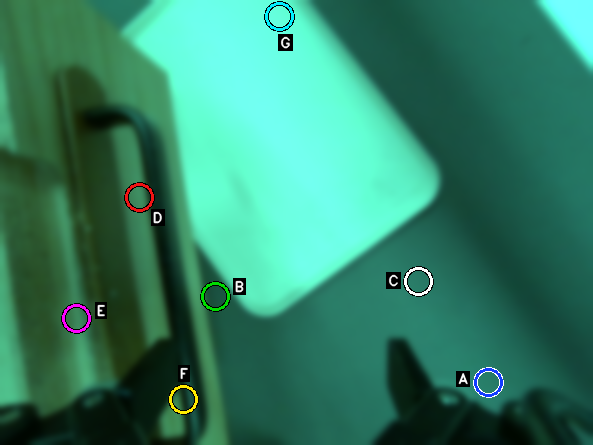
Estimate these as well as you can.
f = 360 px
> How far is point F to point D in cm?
about 10.7 cm
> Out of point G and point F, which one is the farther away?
point G
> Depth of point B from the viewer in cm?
about 44.7 cm
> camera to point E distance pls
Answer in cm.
about 15.5 cm
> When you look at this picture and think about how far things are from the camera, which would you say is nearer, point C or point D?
point D
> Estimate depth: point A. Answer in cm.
about 41.0 cm
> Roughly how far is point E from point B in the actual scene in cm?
about 29.7 cm
